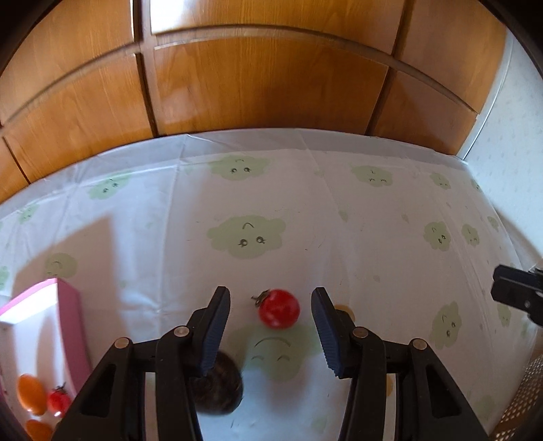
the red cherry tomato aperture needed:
0.028 m.
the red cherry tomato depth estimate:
0.128 m.
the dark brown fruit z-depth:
0.092 m.
